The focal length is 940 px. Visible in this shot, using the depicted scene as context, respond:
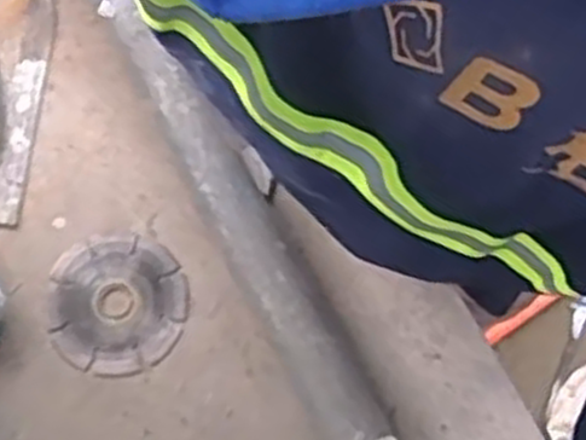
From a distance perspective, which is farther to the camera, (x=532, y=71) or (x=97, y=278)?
(x=97, y=278)

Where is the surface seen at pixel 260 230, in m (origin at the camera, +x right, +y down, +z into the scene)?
(-0.023, 0.007, 0.658)

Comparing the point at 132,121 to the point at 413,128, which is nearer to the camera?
the point at 413,128

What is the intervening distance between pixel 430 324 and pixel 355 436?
0.115 m

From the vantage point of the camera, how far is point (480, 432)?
0.691 meters

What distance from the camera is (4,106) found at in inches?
28.66

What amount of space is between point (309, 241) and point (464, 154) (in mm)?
421

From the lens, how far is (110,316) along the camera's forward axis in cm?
70.2

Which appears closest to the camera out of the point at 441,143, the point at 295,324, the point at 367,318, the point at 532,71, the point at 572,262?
the point at 532,71

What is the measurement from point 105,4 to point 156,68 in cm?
6.5

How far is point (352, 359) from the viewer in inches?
26.60

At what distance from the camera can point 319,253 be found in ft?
2.349

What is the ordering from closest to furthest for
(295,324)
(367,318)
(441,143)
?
(441,143), (295,324), (367,318)

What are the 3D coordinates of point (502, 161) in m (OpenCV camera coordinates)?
(0.065, -0.018, 0.290)

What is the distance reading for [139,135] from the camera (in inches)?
28.80

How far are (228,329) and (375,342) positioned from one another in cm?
10.9

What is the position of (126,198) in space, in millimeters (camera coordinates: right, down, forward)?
(-128, -17, 723)

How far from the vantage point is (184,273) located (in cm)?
71.5

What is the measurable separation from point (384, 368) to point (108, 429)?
8.12 inches

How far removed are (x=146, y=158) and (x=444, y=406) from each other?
0.292 m

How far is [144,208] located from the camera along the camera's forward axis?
28.39 inches

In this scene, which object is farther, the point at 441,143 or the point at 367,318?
the point at 367,318

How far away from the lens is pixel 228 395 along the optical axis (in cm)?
69.2
